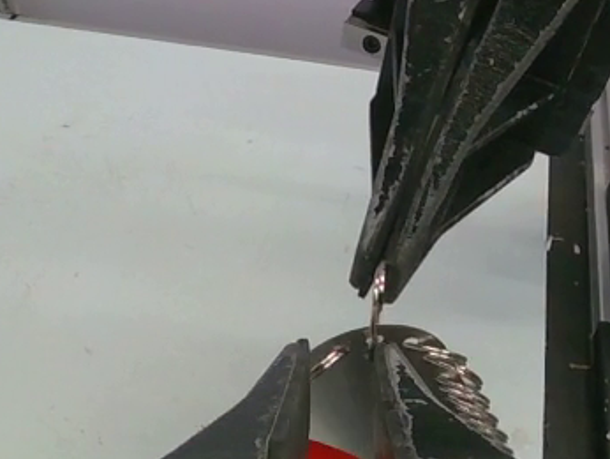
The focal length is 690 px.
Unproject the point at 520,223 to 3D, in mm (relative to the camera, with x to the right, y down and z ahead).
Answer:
(189, -5, 595)

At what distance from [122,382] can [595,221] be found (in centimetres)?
41.5

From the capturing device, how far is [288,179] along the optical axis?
2.073 feet

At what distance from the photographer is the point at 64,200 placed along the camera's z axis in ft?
2.012

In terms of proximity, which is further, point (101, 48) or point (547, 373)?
point (101, 48)

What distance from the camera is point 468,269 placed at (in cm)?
55.5

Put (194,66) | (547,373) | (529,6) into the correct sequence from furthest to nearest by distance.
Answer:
(194,66) → (547,373) → (529,6)

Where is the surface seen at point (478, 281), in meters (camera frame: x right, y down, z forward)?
(0.140, 0.042, 0.545)

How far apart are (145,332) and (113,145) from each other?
0.230 meters

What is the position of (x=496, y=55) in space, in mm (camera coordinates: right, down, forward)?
(42, -38, 153)

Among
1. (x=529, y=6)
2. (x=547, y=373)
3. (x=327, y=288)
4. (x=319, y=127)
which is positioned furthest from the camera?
(x=319, y=127)

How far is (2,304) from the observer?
53.0 centimetres

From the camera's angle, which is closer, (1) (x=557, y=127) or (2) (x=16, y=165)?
(1) (x=557, y=127)

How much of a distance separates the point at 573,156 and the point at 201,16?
0.470 meters

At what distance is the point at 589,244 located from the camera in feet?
1.910

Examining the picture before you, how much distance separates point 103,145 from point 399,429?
614mm

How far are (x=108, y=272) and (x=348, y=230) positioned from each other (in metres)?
0.197

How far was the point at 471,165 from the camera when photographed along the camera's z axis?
0.187 m

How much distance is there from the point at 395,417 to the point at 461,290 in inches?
17.66

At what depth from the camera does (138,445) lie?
444 millimetres

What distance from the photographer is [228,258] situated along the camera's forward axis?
56.3 cm

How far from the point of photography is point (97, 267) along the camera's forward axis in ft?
1.825

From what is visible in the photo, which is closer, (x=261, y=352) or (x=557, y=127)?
(x=557, y=127)
